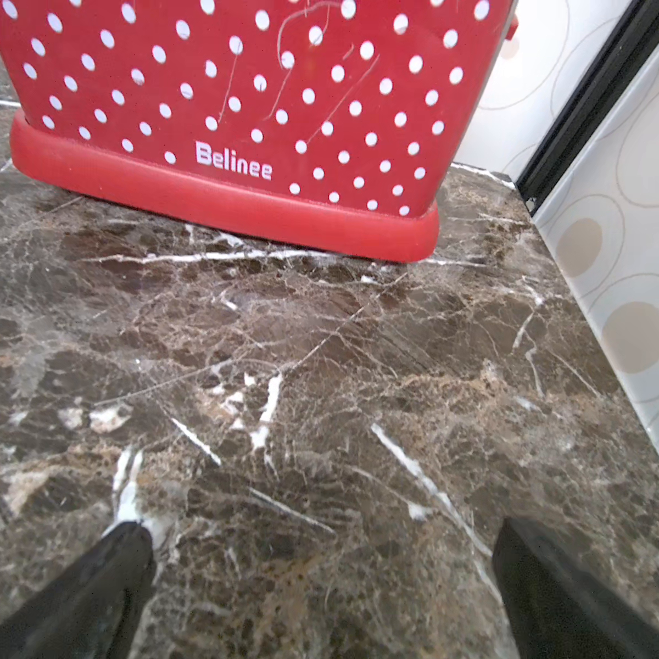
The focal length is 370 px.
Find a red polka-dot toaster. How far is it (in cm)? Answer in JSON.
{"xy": [277, 119], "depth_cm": 19.3}
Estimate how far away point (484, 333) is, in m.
0.250
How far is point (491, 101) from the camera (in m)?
0.398
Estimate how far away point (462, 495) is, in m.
0.179
